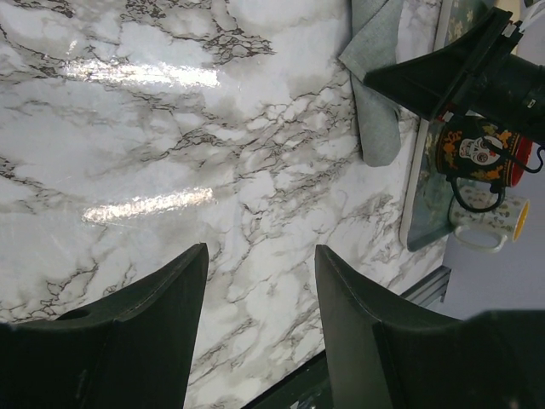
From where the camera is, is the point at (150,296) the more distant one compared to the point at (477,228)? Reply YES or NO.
NO
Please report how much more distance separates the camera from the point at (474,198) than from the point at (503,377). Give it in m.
around 0.549 meters
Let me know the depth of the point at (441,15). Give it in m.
around 0.459 meters
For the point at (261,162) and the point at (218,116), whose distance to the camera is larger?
the point at (261,162)
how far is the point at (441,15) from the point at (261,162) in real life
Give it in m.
around 0.367 meters
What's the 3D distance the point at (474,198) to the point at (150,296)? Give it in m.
around 0.627 meters
